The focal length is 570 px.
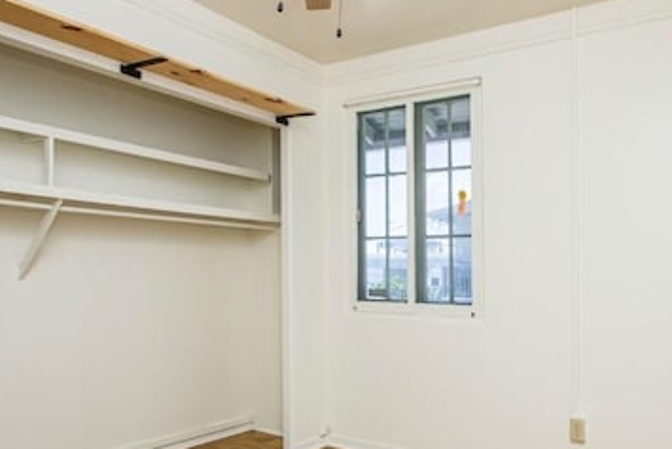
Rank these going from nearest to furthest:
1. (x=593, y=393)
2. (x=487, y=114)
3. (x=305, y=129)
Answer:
(x=593, y=393)
(x=487, y=114)
(x=305, y=129)

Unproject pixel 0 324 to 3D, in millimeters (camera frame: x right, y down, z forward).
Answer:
(-1668, 528, 3070)

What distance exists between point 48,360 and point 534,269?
269cm

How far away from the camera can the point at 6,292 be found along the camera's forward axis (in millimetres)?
3107

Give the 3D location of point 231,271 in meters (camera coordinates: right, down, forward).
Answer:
(-0.73, 0.36, 4.22)

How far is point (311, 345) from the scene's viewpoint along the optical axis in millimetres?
3753

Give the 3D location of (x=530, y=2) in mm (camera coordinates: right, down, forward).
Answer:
(1028, -1139, 2986)

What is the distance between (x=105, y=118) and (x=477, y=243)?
2279mm

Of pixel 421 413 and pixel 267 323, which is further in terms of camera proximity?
pixel 267 323

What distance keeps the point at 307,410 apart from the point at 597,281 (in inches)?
79.2

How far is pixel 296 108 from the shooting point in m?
3.42

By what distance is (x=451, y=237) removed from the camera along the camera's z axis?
11.1 ft

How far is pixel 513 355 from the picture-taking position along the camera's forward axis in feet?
9.88

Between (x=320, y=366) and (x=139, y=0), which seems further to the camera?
(x=320, y=366)

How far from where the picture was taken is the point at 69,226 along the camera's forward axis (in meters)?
3.37

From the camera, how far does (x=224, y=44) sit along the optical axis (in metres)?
3.41

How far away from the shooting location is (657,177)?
2643 mm

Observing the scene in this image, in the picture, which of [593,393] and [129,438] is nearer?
[593,393]

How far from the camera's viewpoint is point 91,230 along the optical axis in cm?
347

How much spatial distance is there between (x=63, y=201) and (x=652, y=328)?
2.91 m

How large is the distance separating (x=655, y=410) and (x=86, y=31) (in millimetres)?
3034

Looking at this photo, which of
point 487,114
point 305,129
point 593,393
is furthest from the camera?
point 305,129

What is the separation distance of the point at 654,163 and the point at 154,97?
9.64 ft
